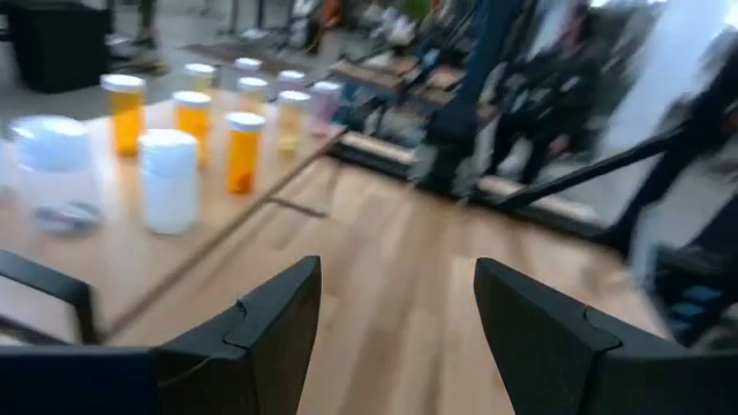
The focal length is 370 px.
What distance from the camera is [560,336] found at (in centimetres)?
6.7

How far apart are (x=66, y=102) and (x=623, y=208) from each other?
11.204ft

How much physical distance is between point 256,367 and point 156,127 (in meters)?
0.387

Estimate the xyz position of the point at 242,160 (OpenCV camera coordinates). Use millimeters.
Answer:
(-101, -39, 293)

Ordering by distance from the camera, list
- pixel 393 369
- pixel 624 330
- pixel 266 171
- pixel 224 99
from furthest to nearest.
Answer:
pixel 224 99, pixel 393 369, pixel 266 171, pixel 624 330

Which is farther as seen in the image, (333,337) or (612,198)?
(612,198)

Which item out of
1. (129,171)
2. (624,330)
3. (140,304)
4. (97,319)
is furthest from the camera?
(129,171)

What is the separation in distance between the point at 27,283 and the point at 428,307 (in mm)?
389

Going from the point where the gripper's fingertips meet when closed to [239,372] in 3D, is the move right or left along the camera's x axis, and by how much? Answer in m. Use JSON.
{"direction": "left", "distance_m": 0.029}

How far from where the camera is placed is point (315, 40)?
5.799 meters

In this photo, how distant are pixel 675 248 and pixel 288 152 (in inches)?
31.45

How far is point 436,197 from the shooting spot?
0.734 m

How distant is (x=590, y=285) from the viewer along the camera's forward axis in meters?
0.592

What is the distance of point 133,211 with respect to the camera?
0.255 metres

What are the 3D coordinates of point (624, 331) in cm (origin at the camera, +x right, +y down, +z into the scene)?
(4.4, 2.1, 6.5)

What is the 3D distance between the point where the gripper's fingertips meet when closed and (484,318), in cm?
2.5

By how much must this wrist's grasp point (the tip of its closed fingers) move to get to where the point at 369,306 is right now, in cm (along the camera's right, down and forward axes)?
(-1.2, 9.3, 33.0)

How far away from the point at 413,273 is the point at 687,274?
57.2 cm

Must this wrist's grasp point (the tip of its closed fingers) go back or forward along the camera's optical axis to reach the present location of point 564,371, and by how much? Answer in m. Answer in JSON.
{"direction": "back", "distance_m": 0.043}

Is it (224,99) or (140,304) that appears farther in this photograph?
(224,99)

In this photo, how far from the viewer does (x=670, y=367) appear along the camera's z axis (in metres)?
0.047

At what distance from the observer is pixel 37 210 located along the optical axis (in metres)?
0.204

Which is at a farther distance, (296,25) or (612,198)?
(296,25)

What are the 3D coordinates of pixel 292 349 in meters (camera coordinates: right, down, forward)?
(-0.016, 0.029, 0.077)

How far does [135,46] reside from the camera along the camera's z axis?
12.326 feet

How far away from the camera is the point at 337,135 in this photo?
0.484 metres

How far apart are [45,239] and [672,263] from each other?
0.905m
